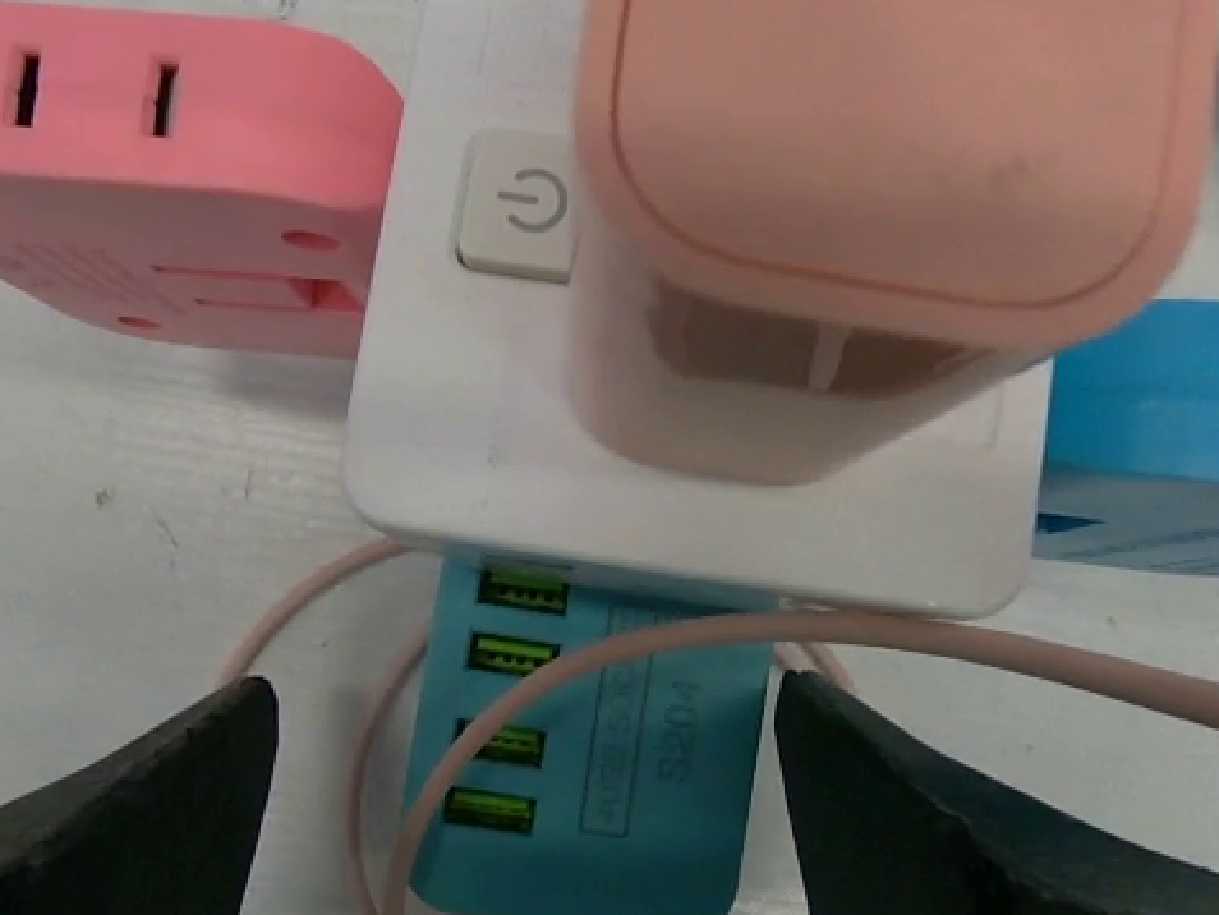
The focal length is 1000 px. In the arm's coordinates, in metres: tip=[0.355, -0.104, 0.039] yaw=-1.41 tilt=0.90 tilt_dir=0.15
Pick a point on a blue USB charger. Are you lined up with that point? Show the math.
Blue USB charger: at (594, 793)
Spot straight below the gripper: (529, 696)
Gap right in the image ~ 0.010 m
Gap up in the image ~ -0.013 m
Image right, in the arm's axes = (cos(yaw), sin(yaw)) = (cos(-1.41), sin(-1.41)) = (0.160, -0.987)
Image up, in the arm's axes = (-sin(yaw), cos(yaw)) = (0.987, 0.160)
Move = gap right * image right + gap up * image up = 0.010 * (0.160, -0.987) + (-0.013) * (0.987, 0.160) = (-0.011, -0.012) m
Target = tip + move = (0.355, -0.104) + (-0.011, -0.012) = (0.344, -0.116) m
Distance to move = sqrt((-0.011)**2 + (-0.012)**2) = 0.016 m
Lined up (within 0.02 m)? 0.016 < 0.02, so yes
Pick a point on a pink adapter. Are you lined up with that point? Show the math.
Pink adapter: at (108, 141)
Spot straight below the gripper: (529, 696)
Gap right in the image ~ -0.037 m
Gap up in the image ~ 0.057 m
Image right, in the arm's axes = (cos(yaw), sin(yaw)) = (cos(-1.41), sin(-1.41)) = (0.160, -0.987)
Image up, in the arm's axes = (-sin(yaw), cos(yaw)) = (0.987, 0.160)
Move = gap right * image right + gap up * image up = -0.037 * (0.160, -0.987) + 0.057 * (0.987, 0.160) = (0.050, 0.046) m
Target = tip + move = (0.355, -0.104) + (0.050, 0.046) = (0.405, -0.058) m
Distance to move = sqrt(0.050**2 + 0.046**2) = 0.068 m
Lined up (within 0.02 m)? 0.068 >= 0.02, so no
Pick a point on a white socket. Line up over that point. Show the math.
White socket: at (491, 397)
Spot straight below the gripper: (529, 696)
Gap right in the image ~ -0.001 m
Gap up in the image ~ 0.032 m
Image right, in the arm's axes = (cos(yaw), sin(yaw)) = (cos(-1.41), sin(-1.41)) = (0.160, -0.987)
Image up, in the arm's axes = (-sin(yaw), cos(yaw)) = (0.987, 0.160)
Move = gap right * image right + gap up * image up = -0.001 * (0.160, -0.987) + 0.032 * (0.987, 0.160) = (0.031, 0.006) m
Target = tip + move = (0.355, -0.104) + (0.031, 0.006) = (0.386, -0.098) m
Distance to move = sqrt(0.031**2 + 0.006**2) = 0.032 m
Lined up before the move (within 0.02 m)? 0.032 >= 0.02, so no
